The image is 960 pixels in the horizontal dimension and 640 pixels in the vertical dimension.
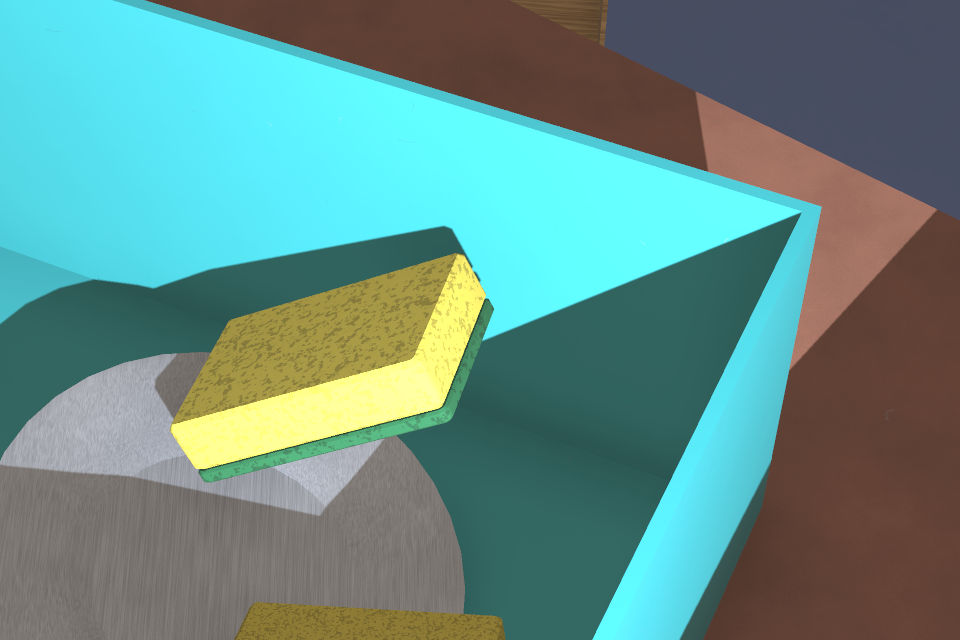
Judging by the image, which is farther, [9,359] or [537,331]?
[9,359]

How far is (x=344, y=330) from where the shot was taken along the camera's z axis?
0.751 meters

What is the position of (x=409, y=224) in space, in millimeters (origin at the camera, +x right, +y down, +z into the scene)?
(-28, -38, 800)

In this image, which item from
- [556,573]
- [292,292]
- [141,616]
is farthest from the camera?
[292,292]

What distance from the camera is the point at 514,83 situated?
1.023m

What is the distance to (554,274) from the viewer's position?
0.785 m

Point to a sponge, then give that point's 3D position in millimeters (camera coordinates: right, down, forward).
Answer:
(335, 370), at (-52, 18, 728)

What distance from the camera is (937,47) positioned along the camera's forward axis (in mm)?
2420

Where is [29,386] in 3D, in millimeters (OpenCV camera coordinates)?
(-194, 29, 867)

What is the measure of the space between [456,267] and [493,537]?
126 millimetres

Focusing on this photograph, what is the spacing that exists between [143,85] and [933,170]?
159.3cm

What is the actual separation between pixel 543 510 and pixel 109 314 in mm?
220

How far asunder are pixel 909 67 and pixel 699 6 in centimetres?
26.6

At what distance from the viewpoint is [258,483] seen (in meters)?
0.803

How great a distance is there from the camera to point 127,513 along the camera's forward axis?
2.550ft

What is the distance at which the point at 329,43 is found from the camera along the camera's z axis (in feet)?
3.418

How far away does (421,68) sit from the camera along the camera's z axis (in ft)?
3.377

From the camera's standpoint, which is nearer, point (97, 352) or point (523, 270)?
point (523, 270)
